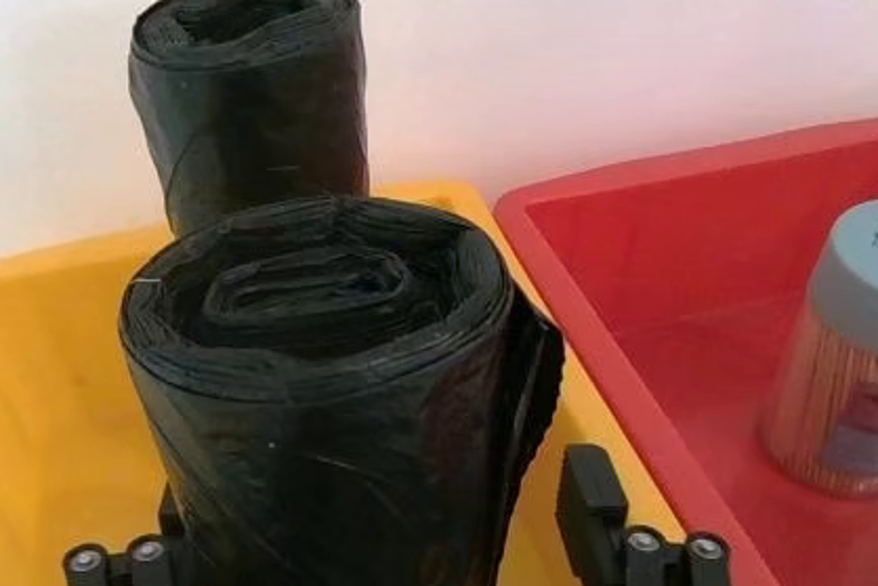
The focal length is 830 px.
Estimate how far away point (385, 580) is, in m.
0.120
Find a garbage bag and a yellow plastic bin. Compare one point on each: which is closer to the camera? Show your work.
Garbage bag: at (248, 68), depth ≈ 15.1 cm
Yellow plastic bin: at (28, 461), depth ≈ 29.1 cm
Comparison: 15.1 < 29.1
Answer: garbage bag
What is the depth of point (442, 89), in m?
0.300
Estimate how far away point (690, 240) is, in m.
0.313
